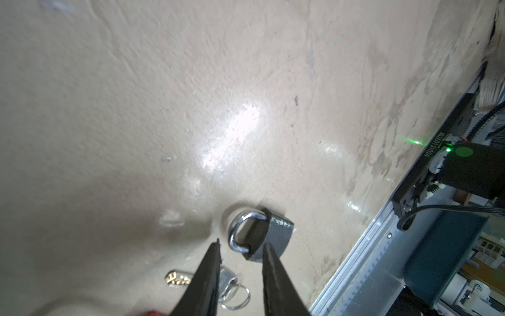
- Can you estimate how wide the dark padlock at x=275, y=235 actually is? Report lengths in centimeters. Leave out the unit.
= 3.2
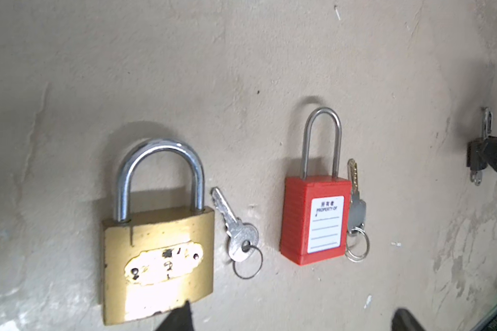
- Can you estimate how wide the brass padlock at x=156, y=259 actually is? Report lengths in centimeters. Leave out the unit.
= 4.5
